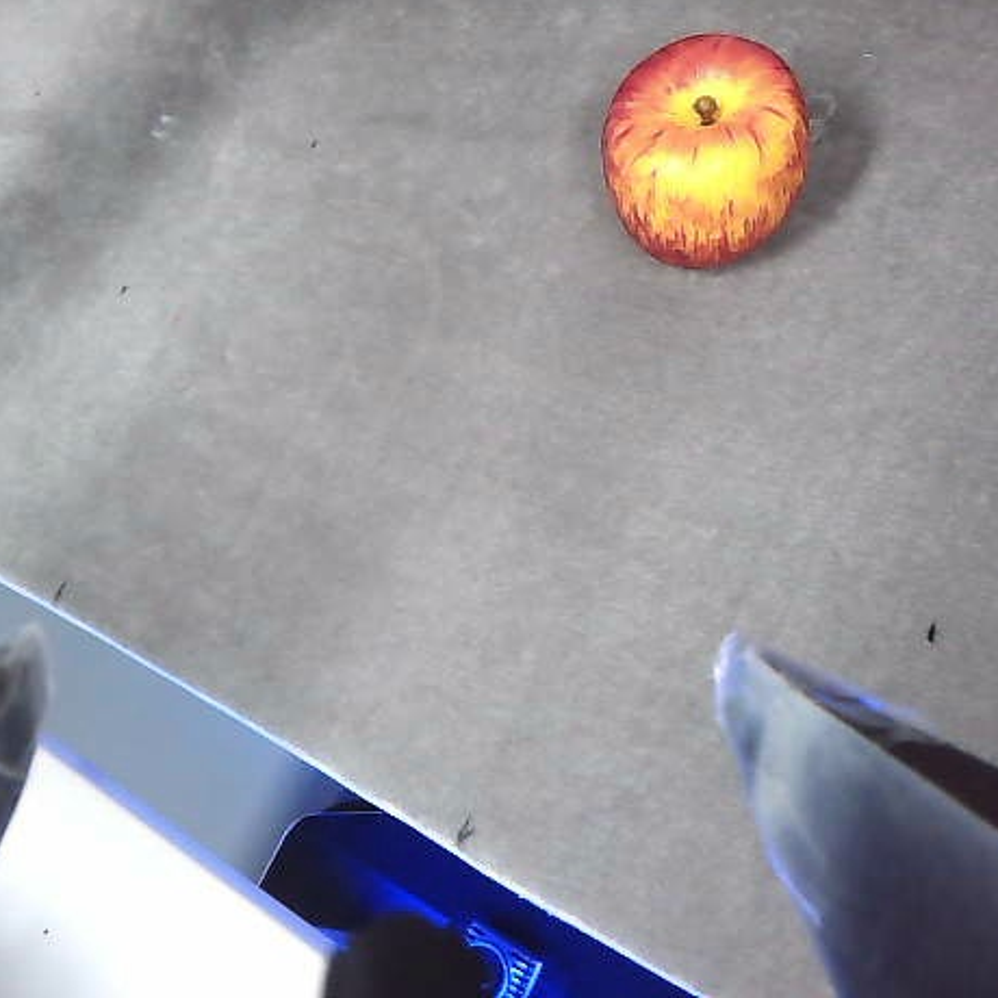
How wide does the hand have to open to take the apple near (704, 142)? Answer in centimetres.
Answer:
6.8 centimetres.
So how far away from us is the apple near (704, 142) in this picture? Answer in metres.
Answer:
0.324 metres.
